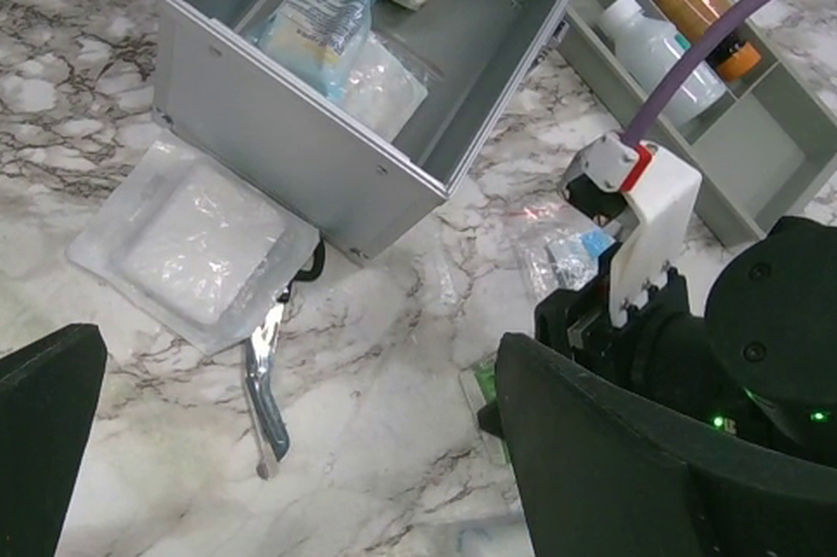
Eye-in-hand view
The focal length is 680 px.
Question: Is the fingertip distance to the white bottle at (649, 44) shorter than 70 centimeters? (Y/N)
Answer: Y.

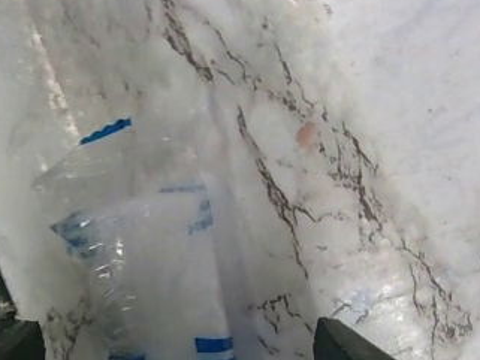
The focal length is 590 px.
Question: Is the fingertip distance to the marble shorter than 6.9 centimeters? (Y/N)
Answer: N.

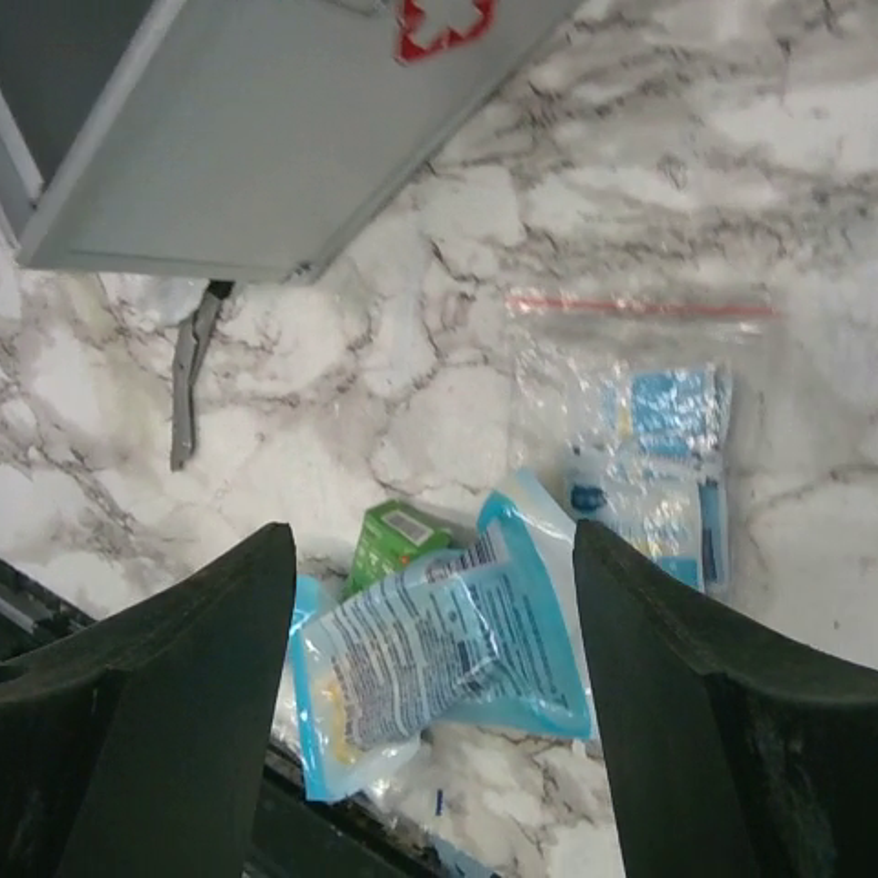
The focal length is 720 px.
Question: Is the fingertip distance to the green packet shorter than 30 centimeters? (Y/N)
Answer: Y.

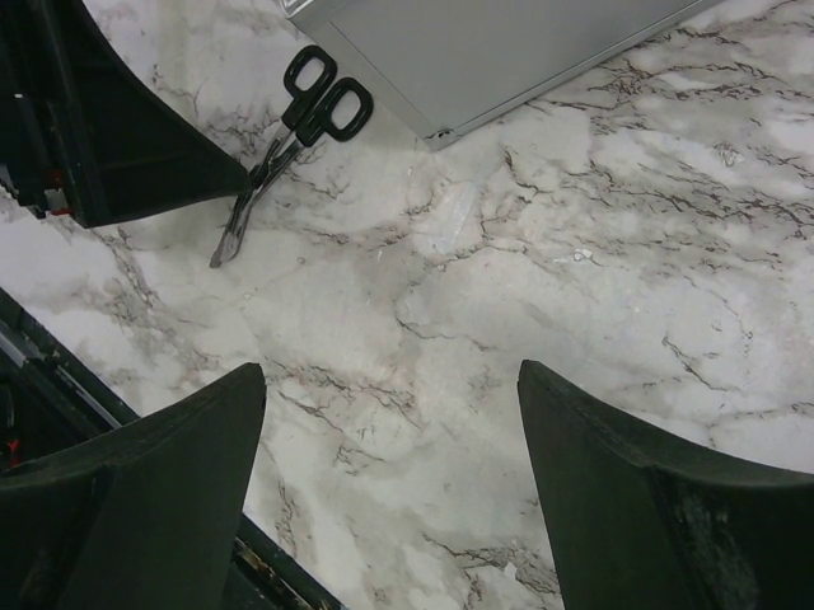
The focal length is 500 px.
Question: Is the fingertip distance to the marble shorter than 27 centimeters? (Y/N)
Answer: Y.

